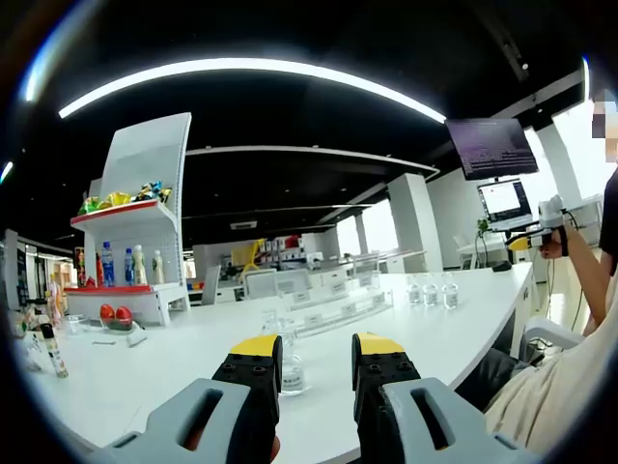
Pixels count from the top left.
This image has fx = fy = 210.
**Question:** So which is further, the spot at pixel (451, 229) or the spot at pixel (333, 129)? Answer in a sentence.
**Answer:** Comparing how far the spot at pixel (451, 229) and the spot at pixel (333, 129) are from the camera, the farther is the spot at pixel (451, 229).

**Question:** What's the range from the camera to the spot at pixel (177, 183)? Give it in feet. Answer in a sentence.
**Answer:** The spot at pixel (177, 183) sits 3.3ft from the camera.

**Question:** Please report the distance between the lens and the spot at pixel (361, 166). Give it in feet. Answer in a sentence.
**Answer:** The distance between the lens and the spot at pixel (361, 166) is 13.7ft.

